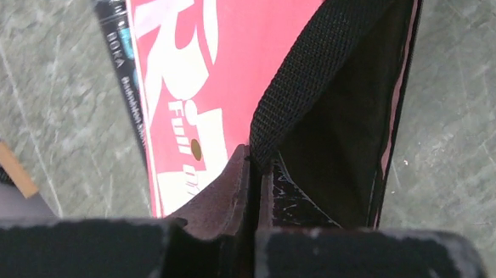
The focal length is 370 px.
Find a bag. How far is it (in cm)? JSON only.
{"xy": [292, 90], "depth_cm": 12.5}
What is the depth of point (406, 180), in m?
0.31
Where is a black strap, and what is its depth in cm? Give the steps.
Location: (352, 9)
Edge pixels: (321, 6), (362, 37)
Apparent size = √((362 - 321)² + (37 - 6)²) = 51 px
Actual size ≈ 1.8 cm
Distance from the camera = focal length · actual size / apparent size = 370 · 1.8 / 51 = 13.1 cm
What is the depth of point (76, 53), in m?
0.38
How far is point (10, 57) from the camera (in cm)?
40.1
